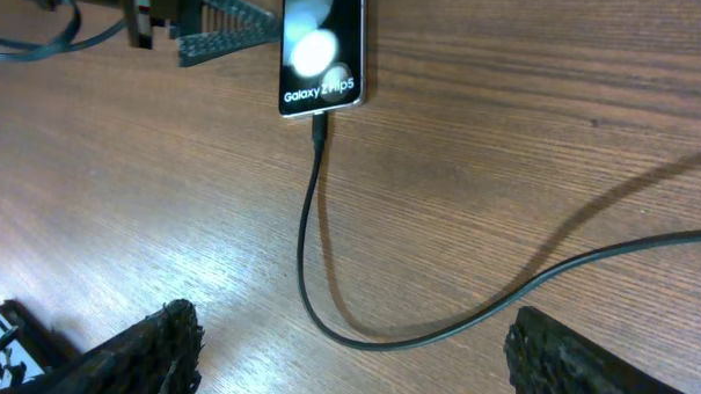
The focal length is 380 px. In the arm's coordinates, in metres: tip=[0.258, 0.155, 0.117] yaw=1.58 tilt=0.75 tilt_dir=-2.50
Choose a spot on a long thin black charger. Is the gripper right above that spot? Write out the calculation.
Long thin black charger: at (698, 236)
Going straight down, the gripper lands at: (471, 279)
Offset right in the picture ~ 0.097 m
Offset up in the picture ~ 0.023 m
Picture right, in the arm's axes = (cos(yaw), sin(yaw)) = (cos(1.58), sin(1.58)) = (-0.009, 1.000)
Picture up, in the arm's axes = (-sin(yaw), cos(yaw)) = (-1.000, -0.009)
Move = offset right * picture right + offset up * picture up = 0.097 * (-0.009, 1.000) + 0.023 * (-1.000, -0.009) = (-0.024, 0.097) m
New position = tip + move = (0.258, 0.155) + (-0.024, 0.097) = (0.234, 0.252) m
Distance to move = sqrt((-0.024)**2 + 0.097**2) = 0.100 m
Lined up (within 0.02 m)? 0.100 >= 0.02, so no
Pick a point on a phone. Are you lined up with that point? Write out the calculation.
Phone: at (321, 71)
Going straight down, the gripper lands at: (471, 279)
Offset right in the picture ~ -0.097 m
Offset up in the picture ~ 0.139 m
Picture right, in the arm's axes = (cos(yaw), sin(yaw)) = (cos(1.58), sin(1.58)) = (-0.009, 1.000)
Picture up, in the arm's axes = (-sin(yaw), cos(yaw)) = (-1.000, -0.009)
Move = offset right * picture right + offset up * picture up = -0.097 * (-0.009, 1.000) + 0.139 * (-1.000, -0.009) = (-0.138, -0.098) m
New position = tip + move = (0.258, 0.155) + (-0.138, -0.098) = (0.120, 0.057) m
Distance to move = sqrt((-0.138)**2 + (-0.098)**2) = 0.169 m
Lined up (within 0.02 m)? 0.169 >= 0.02, so no
